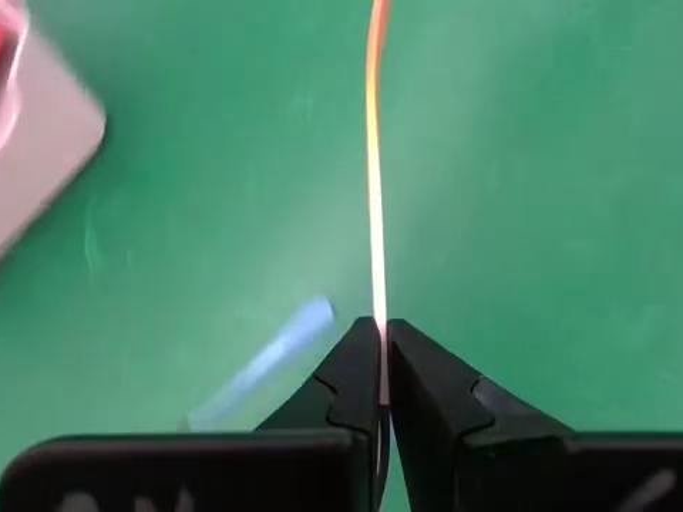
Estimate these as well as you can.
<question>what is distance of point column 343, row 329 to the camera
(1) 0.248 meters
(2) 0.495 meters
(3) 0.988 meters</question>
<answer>(1) 0.248 meters</answer>
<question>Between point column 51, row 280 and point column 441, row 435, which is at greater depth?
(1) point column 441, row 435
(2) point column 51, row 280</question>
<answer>(2) point column 51, row 280</answer>
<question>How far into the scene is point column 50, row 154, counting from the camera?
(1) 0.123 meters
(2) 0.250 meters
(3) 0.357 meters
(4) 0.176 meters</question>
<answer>(2) 0.250 meters</answer>
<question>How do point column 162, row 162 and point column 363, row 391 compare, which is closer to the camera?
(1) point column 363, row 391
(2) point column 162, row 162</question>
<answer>(1) point column 363, row 391</answer>
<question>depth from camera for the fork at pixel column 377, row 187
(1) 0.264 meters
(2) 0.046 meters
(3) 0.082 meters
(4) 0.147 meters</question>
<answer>(1) 0.264 meters</answer>
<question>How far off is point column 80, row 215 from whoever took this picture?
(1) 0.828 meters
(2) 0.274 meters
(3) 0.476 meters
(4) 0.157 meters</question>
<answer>(2) 0.274 meters</answer>
